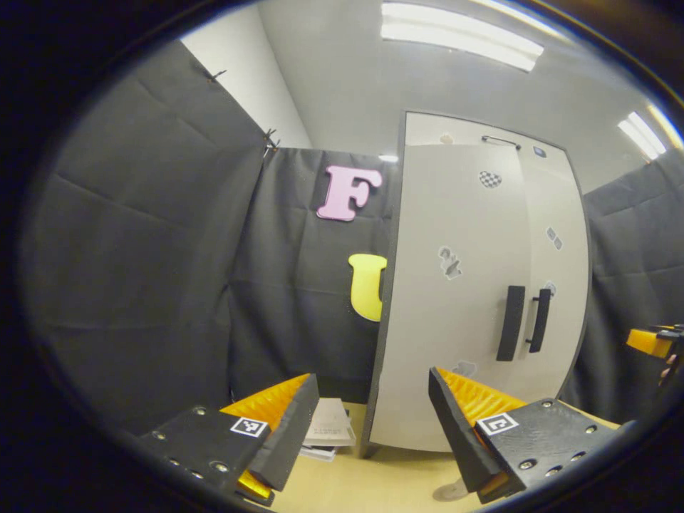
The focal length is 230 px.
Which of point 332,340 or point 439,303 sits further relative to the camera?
point 332,340

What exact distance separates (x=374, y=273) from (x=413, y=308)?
0.586m

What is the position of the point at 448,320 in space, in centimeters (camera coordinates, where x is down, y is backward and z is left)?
(16.0, -43.6, -22.8)

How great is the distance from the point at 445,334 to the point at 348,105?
2.987m

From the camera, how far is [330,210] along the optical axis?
4.345 feet

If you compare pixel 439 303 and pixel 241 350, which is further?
pixel 241 350

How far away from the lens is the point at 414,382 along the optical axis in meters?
0.429

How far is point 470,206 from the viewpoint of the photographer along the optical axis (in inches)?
18.45

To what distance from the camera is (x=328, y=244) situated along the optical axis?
1.210 m

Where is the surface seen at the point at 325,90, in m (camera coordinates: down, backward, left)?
(-2.298, -2.066, 0.271)

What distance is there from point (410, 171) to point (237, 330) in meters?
1.203

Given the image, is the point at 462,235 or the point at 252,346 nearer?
the point at 462,235

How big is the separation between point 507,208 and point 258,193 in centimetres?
130.5

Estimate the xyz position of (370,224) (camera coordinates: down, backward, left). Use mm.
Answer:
(-195, -1214, -150)

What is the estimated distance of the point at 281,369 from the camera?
1.040 metres

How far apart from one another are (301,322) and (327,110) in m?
2.877

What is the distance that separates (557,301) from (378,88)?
2765 mm

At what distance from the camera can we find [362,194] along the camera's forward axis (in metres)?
1.301

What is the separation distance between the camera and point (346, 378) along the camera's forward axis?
1.007m

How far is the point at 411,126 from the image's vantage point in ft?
1.938

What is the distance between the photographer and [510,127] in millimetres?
435
